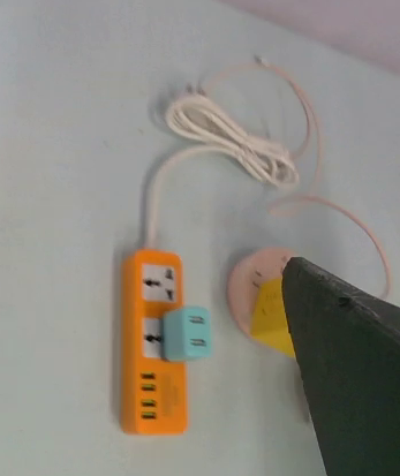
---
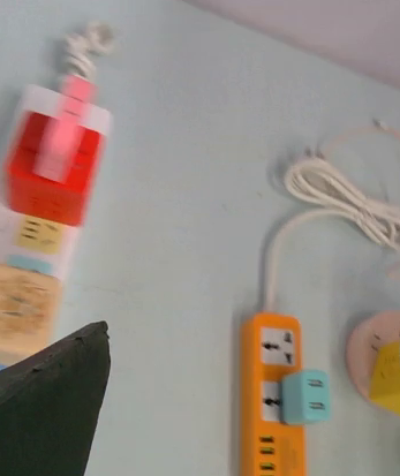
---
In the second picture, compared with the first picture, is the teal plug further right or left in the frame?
right
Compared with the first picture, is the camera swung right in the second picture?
no
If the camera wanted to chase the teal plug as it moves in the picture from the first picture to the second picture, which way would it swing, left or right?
right
